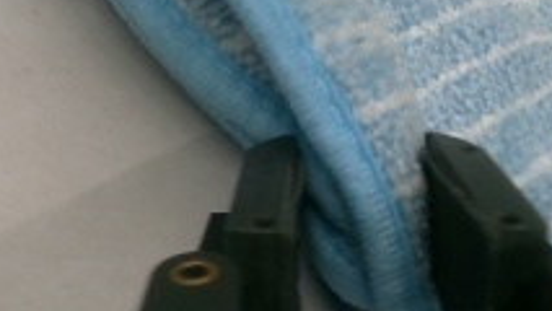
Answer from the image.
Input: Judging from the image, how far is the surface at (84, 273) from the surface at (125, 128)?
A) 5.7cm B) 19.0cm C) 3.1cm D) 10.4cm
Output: C
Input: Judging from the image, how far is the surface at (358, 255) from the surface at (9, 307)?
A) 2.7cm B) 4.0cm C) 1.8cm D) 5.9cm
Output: D
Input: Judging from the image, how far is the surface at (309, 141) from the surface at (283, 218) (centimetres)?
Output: 2.0cm.
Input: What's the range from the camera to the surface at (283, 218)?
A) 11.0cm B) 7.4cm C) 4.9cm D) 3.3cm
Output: B
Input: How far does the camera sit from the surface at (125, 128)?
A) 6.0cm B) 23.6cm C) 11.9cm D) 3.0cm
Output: C
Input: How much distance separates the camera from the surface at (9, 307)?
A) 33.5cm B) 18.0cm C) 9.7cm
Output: C
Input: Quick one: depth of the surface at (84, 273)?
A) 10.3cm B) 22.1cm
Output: A
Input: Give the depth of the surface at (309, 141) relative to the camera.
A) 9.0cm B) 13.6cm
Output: A
